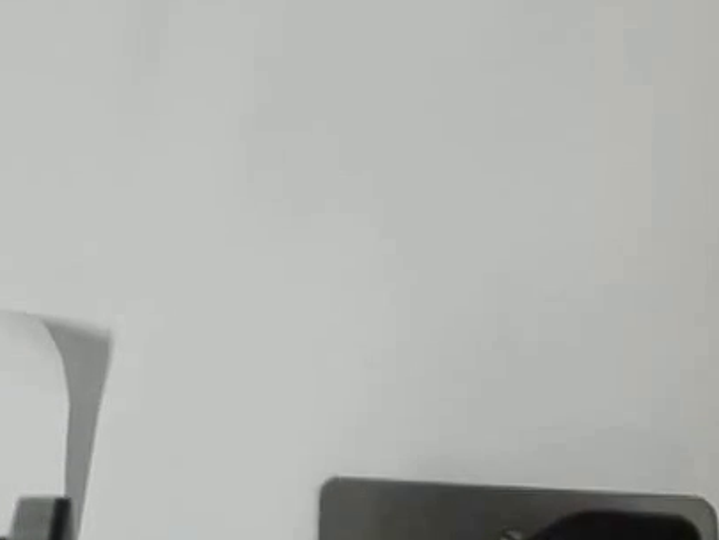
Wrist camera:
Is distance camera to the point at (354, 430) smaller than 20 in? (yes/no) Yes.
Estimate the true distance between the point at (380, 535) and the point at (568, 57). 5.1 in.
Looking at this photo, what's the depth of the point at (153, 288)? 11.2 in.
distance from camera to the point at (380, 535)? 10.7 in.
